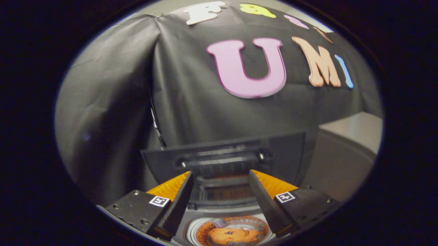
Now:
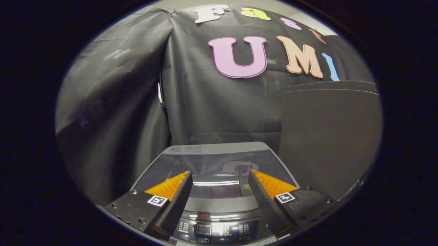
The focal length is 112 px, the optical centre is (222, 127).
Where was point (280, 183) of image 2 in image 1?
on the gripper
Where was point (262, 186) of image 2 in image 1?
on the gripper
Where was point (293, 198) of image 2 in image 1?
on the gripper
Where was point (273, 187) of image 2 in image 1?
on the gripper
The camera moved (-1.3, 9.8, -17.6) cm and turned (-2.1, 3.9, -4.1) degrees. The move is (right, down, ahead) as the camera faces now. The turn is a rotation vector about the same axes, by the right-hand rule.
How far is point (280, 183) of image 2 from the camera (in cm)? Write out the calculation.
Same point in image 1: it moves with the camera, so can't triangulate
Depth: about 9.4 cm
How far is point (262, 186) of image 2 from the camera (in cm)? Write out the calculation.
Same point in image 1: it moves with the camera, so can't triangulate
Depth: about 9.5 cm
